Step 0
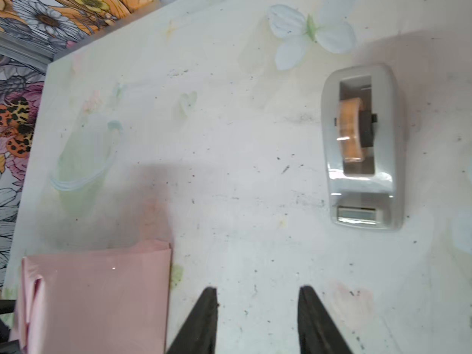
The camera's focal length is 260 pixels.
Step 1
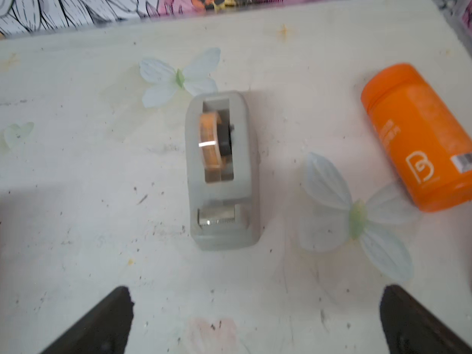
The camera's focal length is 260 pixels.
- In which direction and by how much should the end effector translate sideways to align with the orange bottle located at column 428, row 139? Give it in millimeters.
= right by 125
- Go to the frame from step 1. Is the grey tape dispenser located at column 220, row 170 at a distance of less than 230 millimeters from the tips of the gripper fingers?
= Yep.
